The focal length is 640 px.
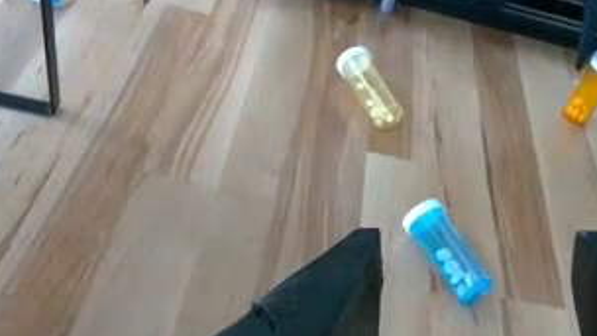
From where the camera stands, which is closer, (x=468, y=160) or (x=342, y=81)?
(x=468, y=160)

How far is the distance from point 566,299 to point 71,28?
38.1 cm

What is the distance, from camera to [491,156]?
1.500ft

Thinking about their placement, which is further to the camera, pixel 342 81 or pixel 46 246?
pixel 342 81

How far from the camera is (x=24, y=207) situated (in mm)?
371

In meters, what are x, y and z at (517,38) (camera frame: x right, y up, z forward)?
(0.209, 0.125, 0.581)

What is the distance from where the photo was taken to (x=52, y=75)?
0.398m

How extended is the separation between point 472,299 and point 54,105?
27.5cm

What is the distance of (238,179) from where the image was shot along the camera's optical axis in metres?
0.406

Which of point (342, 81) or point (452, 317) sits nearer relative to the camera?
point (452, 317)

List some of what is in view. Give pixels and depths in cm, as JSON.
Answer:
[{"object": "blue bottle", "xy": [446, 250], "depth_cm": 37.3}, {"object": "yellow bottle", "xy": [370, 87], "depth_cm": 46.7}, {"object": "upright orange bottle", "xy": [588, 89], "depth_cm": 47.8}]

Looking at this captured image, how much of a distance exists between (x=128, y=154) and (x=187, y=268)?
8.8cm

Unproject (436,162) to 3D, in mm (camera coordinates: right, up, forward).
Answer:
(98, 4, 444)

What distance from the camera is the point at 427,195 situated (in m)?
0.420

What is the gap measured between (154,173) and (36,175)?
0.198ft

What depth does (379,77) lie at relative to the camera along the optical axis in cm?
50.0

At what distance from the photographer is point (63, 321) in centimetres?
32.9

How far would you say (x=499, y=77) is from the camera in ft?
1.741
